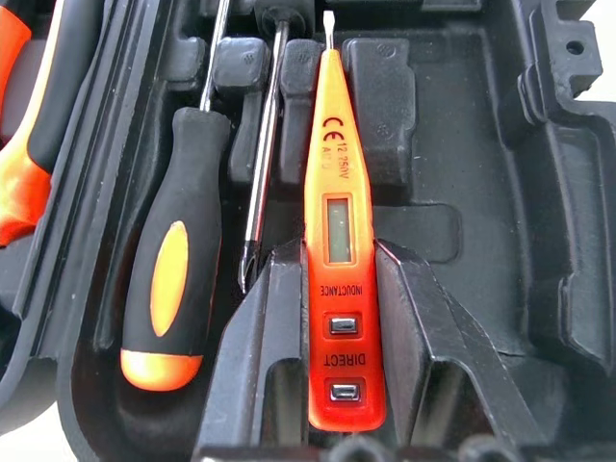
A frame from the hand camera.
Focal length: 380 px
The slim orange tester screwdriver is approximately 1.6 cm in width.
